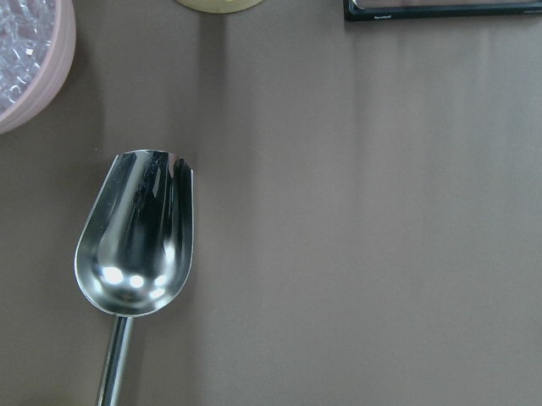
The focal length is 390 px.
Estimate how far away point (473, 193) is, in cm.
38.4
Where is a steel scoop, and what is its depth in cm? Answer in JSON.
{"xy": [134, 247], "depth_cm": 33.9}
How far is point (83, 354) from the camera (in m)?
0.372
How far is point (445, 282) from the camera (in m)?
0.386
